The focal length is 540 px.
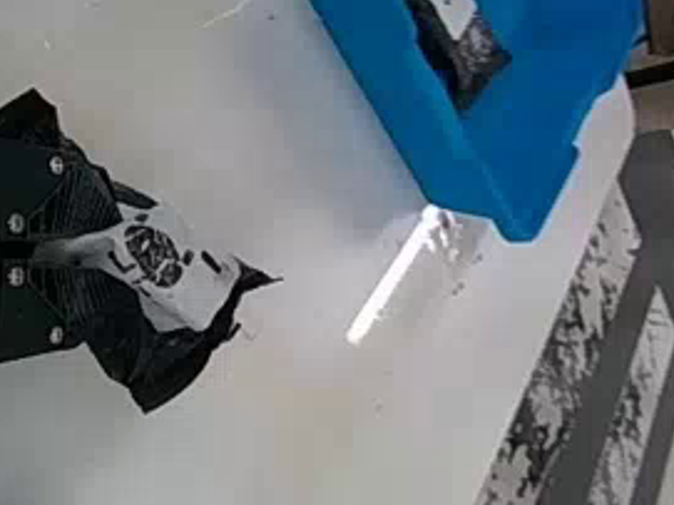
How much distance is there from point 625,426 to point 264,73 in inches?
112.86

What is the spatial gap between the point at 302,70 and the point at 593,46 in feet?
1.040

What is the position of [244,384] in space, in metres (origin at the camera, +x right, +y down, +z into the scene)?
(-0.052, 0.074, 0.299)

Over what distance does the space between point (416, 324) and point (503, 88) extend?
24.3cm

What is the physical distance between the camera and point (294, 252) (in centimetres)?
32.6

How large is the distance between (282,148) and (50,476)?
0.682 ft

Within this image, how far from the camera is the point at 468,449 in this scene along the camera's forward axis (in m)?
0.449

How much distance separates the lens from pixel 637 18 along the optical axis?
516 millimetres

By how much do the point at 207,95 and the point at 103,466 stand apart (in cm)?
19.3

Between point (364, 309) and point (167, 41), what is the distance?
0.206 m

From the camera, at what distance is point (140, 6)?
0.259 metres

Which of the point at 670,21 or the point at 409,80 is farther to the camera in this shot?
the point at 670,21

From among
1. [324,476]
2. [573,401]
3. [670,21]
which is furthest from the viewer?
[573,401]

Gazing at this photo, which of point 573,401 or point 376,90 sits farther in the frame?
point 573,401

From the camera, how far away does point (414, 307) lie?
405 millimetres

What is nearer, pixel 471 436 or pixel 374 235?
pixel 374 235

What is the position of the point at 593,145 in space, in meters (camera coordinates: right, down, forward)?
(0.288, -0.122, 0.634)

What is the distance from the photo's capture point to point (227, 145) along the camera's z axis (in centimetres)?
29.4

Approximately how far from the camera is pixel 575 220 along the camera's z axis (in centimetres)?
59.6

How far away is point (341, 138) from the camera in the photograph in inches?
14.01

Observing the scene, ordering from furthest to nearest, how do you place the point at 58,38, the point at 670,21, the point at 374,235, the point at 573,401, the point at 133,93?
the point at 573,401
the point at 670,21
the point at 374,235
the point at 133,93
the point at 58,38

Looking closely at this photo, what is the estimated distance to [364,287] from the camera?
36.8 centimetres

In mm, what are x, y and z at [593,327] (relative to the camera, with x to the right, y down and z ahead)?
(1095, 321, 2421)
